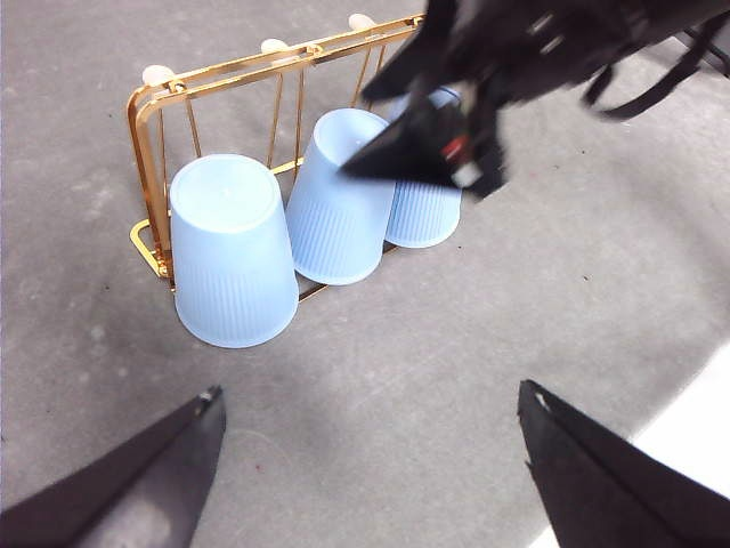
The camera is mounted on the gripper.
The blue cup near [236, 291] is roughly 0.067 m across.
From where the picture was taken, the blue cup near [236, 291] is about 0.308 m away.
